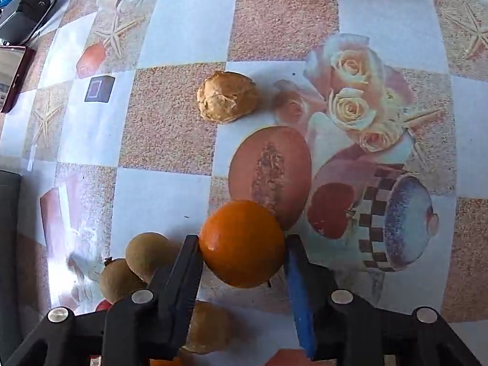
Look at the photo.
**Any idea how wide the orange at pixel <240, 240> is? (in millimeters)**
~32 mm

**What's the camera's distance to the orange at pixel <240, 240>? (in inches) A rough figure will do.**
~4 in

